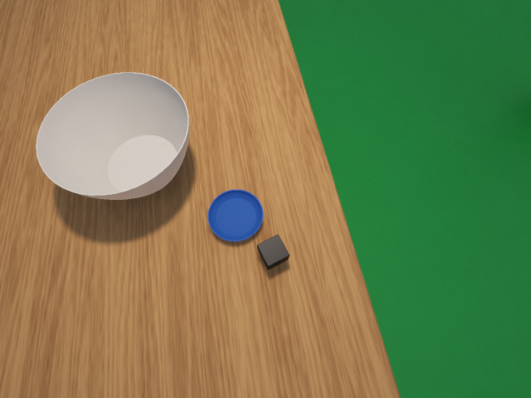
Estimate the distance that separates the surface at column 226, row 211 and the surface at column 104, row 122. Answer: roughly 0.212 m
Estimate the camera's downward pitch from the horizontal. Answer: roughly 67 deg
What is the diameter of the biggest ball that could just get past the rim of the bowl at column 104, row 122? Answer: roughly 0.169 m
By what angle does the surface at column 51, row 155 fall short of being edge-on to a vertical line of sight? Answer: roughly 17 deg
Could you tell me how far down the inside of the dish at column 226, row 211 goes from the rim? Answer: roughly 0.008 m
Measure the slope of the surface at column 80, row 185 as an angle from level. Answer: roughly 67 deg
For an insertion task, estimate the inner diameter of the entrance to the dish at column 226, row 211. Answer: roughly 0.068 m
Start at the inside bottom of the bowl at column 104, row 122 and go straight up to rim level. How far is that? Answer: roughly 0.083 m
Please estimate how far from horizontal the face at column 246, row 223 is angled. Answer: roughly 0 deg
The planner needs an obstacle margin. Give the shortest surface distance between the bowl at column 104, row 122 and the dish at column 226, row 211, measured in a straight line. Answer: roughly 0.058 m
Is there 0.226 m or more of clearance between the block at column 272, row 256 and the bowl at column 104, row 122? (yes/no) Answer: no
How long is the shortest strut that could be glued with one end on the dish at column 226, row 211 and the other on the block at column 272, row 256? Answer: roughly 0.017 m
